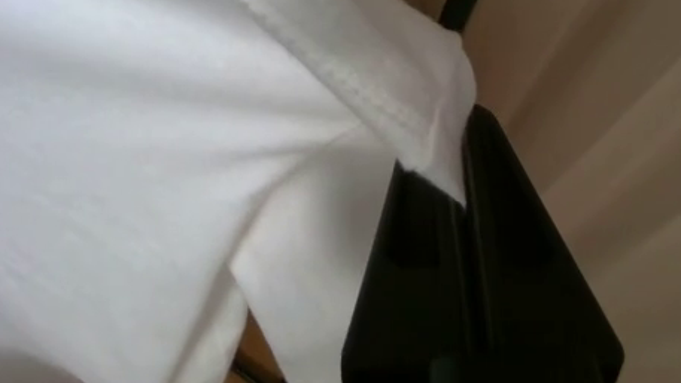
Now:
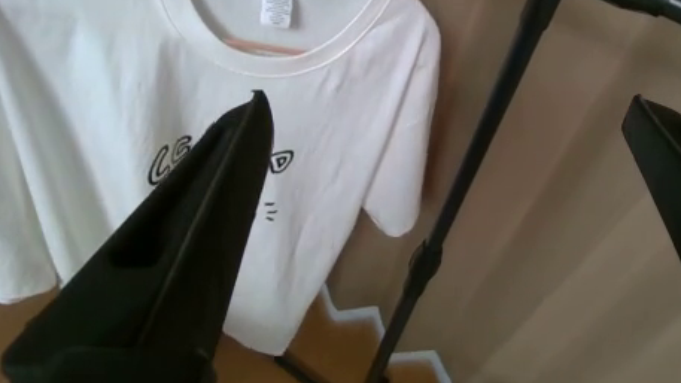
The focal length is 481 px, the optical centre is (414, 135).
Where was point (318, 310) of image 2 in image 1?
hidden
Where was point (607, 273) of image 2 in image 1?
[587, 186]
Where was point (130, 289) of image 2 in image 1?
on the gripper
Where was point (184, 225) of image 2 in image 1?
on the gripper
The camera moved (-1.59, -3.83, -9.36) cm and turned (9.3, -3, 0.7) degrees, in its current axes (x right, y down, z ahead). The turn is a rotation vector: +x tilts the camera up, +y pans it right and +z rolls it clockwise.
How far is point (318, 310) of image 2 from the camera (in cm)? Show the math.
Same point in image 1: hidden, so can't triangulate
Depth by eye ≈ 131.3 cm
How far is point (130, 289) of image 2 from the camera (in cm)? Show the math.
Same point in image 1: it moves with the camera, so can't triangulate
Depth by eye ≈ 7.9 cm
